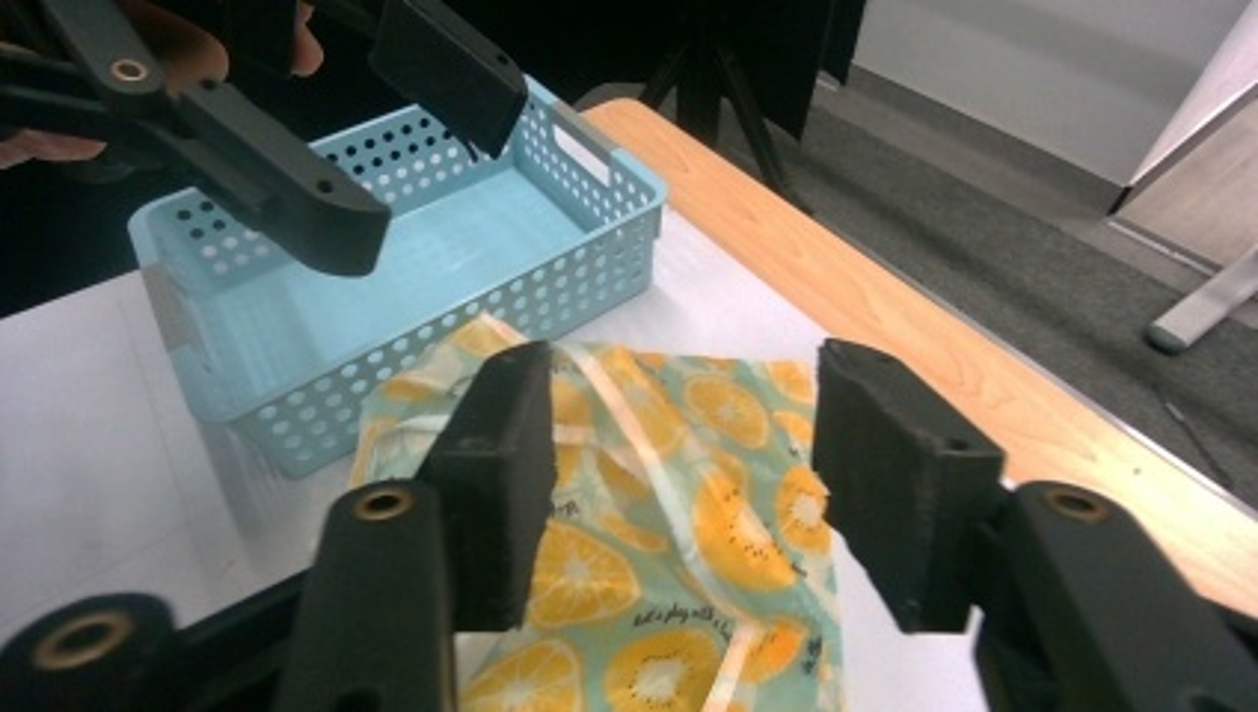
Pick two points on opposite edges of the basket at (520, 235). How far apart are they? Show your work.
Actual size ~ 29.5 cm
Edge pixels: (170, 359), (657, 179)
Size in the image = sqrt((657 - 170)**2 + (359 - 179)**2) = 519 px
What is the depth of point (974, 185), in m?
1.528
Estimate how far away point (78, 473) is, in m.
0.391
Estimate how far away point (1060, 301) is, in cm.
129.0
